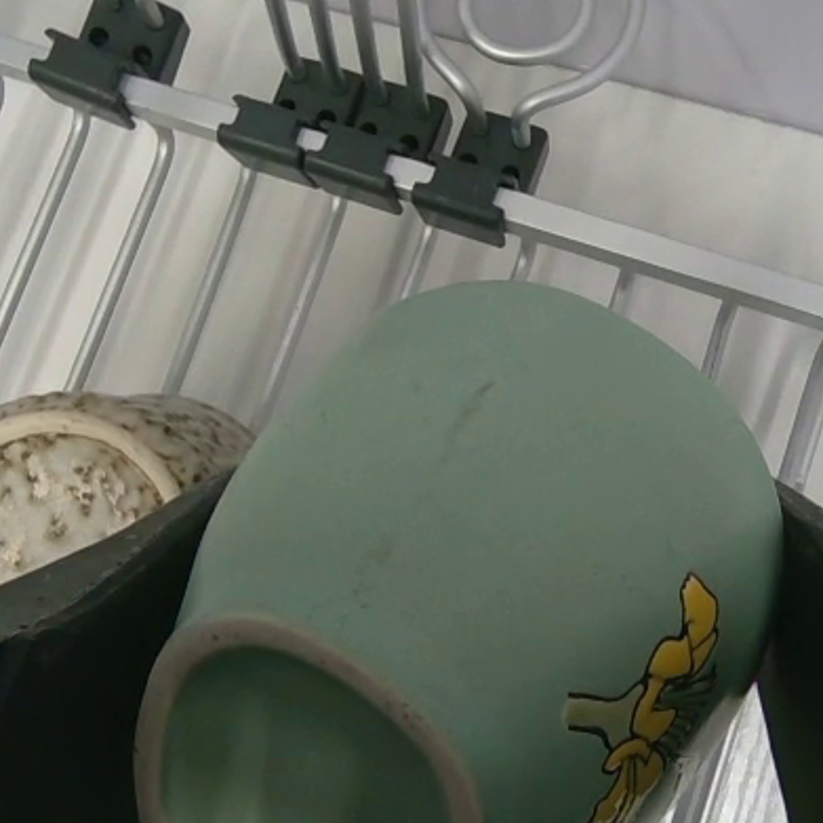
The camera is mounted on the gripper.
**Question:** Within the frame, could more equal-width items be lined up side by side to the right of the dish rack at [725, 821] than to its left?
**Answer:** No

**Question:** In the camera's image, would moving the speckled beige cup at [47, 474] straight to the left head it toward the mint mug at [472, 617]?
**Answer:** No

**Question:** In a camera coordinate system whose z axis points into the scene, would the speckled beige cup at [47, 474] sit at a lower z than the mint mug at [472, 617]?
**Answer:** No

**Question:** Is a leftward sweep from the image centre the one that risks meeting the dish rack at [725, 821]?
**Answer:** No

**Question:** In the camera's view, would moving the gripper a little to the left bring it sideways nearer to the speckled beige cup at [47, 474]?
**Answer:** Yes

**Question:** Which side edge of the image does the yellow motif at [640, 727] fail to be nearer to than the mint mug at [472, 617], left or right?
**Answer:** Left

